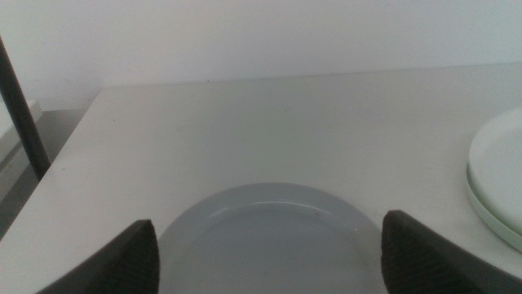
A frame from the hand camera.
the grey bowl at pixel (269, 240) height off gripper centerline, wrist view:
12 cm down.
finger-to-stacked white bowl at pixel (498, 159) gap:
37 cm.
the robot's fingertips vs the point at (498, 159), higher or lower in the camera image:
Lower.
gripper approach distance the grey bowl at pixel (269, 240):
16 cm.
